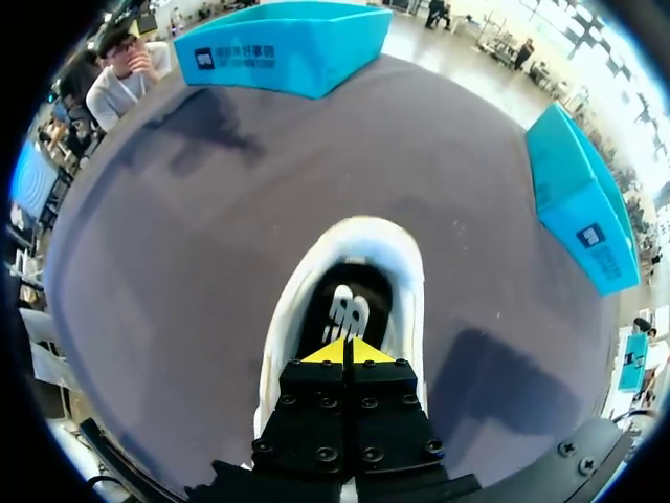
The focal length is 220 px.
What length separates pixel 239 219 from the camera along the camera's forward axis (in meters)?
0.207

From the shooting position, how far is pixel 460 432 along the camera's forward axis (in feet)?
0.548

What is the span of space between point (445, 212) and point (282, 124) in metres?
0.242

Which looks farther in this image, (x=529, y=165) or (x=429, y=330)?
(x=529, y=165)

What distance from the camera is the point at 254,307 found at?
185 mm

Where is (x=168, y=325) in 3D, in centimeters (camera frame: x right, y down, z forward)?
(-19.1, 7.1, 16.5)

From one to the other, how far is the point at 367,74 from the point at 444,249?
1.199 feet

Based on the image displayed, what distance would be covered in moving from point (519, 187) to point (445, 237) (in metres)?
0.215

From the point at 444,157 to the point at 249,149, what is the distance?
0.262m

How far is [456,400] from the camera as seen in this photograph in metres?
0.179

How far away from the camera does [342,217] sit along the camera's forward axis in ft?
0.723

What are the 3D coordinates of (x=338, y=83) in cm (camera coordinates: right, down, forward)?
(-1.9, -29.7, 29.0)

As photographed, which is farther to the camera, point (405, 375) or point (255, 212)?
point (255, 212)

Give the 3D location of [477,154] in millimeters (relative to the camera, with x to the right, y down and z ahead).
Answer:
(207, -166, 284)

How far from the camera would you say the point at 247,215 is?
20.9cm

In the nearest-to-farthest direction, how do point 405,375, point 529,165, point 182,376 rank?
point 405,375 < point 182,376 < point 529,165

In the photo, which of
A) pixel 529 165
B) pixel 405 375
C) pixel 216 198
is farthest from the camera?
pixel 529 165

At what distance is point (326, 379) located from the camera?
0.071 meters

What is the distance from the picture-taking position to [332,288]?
0.409ft

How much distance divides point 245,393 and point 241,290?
0.099 meters

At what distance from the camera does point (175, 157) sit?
22.1 cm

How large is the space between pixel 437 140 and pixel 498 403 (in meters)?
0.370

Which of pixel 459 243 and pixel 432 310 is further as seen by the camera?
pixel 459 243
